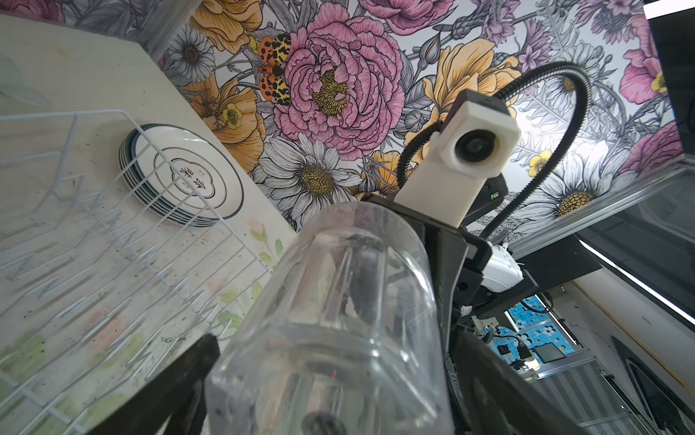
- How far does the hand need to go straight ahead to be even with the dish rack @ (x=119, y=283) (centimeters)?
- about 18.4 cm
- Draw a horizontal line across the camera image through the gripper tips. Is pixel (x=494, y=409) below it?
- yes
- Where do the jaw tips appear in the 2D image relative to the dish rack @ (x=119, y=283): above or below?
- below
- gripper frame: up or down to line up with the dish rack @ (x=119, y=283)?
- down
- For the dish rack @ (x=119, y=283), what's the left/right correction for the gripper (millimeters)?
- left: 280 mm
